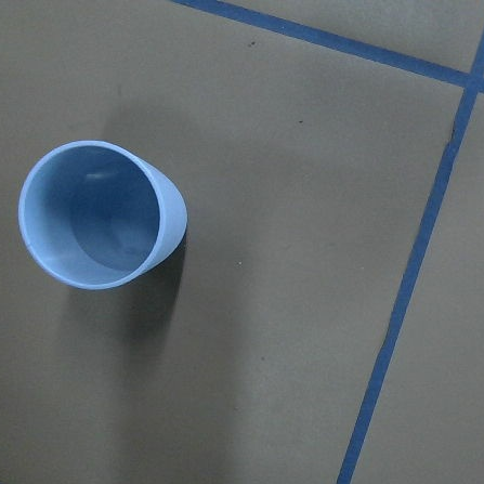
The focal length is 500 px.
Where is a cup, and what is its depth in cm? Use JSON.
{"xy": [102, 216], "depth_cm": 34.9}
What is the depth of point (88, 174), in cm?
32.6
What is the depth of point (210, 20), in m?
0.355
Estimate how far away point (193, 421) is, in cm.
37.9
